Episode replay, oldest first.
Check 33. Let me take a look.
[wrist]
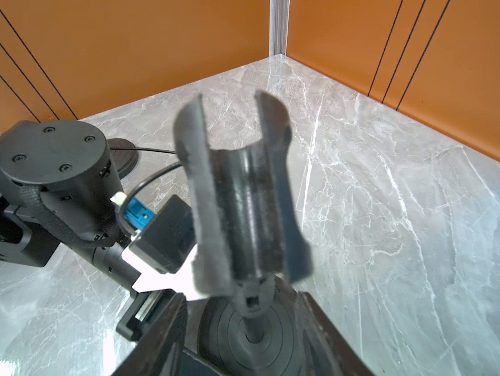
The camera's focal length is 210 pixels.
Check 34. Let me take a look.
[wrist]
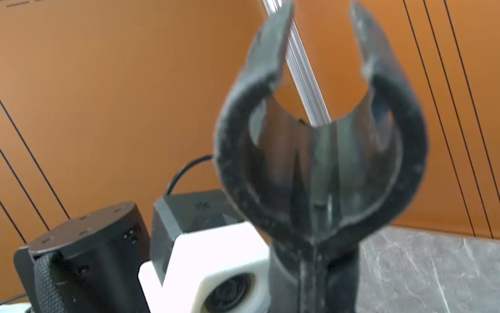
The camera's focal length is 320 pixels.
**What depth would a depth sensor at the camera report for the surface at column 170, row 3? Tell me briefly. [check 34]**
Roughly 76.5 cm from the viewpoint.

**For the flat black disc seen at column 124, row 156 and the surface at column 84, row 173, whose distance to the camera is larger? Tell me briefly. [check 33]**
The flat black disc seen at column 124, row 156, by depth.

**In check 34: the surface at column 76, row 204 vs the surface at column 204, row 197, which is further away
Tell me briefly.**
the surface at column 76, row 204

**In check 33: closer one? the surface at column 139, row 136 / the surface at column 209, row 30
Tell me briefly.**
Should be the surface at column 139, row 136.

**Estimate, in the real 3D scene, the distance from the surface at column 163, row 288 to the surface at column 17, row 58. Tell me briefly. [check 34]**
Straight line: 68.0 cm.

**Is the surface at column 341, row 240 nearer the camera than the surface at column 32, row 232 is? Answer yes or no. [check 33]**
No.

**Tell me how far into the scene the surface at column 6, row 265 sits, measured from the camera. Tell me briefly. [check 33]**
It's about 26.7 cm away.

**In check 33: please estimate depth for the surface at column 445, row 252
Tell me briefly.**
Its depth is about 25.5 cm.

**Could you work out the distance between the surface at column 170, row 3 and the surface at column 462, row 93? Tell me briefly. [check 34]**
~63.8 cm

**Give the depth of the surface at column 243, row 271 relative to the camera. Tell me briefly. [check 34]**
Depth: 11.1 cm.

